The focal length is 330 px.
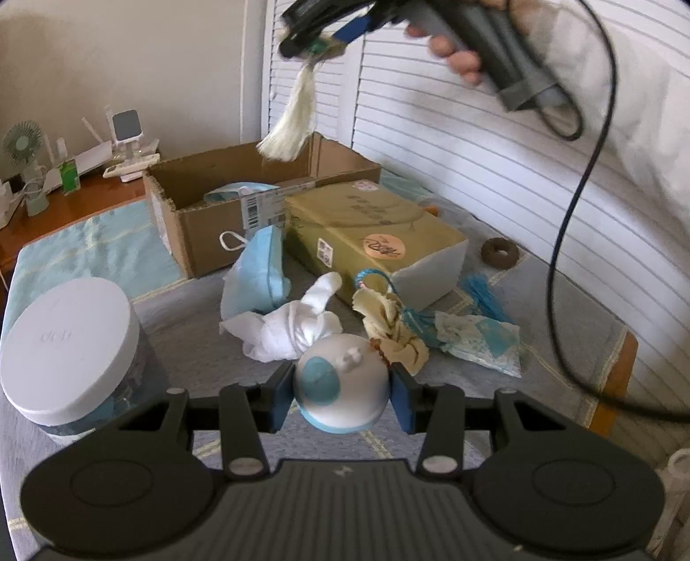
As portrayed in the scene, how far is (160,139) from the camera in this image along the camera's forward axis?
2.569ft

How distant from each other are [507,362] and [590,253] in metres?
0.226

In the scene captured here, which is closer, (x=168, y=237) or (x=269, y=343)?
(x=269, y=343)

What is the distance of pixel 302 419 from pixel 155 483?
14.8cm

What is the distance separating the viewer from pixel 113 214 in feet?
1.148

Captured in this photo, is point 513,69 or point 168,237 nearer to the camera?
point 513,69

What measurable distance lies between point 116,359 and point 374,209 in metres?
0.217

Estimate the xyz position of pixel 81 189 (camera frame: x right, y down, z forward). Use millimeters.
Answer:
(-584, -207, 538)

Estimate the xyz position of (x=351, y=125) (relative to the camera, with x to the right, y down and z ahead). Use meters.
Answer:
(0.013, -0.291, 0.571)

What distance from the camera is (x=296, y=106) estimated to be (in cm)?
24.7

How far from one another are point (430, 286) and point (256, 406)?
18.3 cm

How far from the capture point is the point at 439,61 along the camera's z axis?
384 mm

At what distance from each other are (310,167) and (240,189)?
143 mm

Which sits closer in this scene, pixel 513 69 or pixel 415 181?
pixel 513 69

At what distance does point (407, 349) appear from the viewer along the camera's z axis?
203mm

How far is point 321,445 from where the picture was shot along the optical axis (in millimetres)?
174

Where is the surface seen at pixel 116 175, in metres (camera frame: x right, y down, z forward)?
(-0.492, -0.231, 0.562)

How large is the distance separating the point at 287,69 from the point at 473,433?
34.71 inches

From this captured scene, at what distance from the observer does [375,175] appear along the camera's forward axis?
1.127ft

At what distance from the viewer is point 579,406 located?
194 mm

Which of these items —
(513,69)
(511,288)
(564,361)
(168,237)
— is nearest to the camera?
(513,69)

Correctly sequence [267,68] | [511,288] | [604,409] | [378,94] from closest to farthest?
[604,409], [511,288], [378,94], [267,68]

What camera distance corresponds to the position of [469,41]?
15.3 cm
